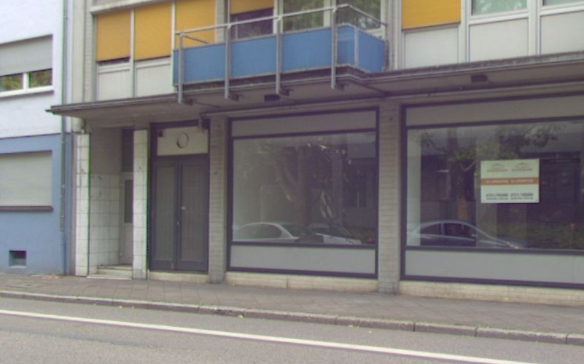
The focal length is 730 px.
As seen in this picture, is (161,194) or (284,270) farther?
(161,194)

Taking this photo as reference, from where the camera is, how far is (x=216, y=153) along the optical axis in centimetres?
1529

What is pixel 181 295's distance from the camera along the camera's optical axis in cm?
1389

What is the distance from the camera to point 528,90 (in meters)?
11.6

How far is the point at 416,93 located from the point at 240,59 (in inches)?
126

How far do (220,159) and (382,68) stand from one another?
163 inches

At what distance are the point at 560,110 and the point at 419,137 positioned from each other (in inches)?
113

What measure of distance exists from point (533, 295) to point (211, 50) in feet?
23.4

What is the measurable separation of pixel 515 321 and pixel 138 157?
31.1 feet

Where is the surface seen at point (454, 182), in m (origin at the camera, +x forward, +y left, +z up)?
(26.16, -5.95, -0.01)

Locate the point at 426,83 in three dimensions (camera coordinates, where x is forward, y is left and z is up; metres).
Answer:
(11.97, -2.24, 1.60)

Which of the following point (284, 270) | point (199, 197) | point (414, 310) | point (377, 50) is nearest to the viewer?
point (414, 310)

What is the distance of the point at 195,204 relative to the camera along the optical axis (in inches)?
616

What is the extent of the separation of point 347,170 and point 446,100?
6906 millimetres

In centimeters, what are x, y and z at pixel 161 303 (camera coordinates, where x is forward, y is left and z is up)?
(1308, 227, -210)

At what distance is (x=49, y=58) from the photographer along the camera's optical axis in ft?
60.8

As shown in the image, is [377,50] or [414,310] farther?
[377,50]

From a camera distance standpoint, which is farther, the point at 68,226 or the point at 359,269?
the point at 68,226

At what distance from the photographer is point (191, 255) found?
15649mm

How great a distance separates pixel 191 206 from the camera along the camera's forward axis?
51.6 feet

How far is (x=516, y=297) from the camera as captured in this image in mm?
11596

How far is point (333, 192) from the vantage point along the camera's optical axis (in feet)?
61.1

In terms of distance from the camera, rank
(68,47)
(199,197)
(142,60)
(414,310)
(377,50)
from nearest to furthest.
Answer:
(414,310) → (377,50) → (199,197) → (142,60) → (68,47)
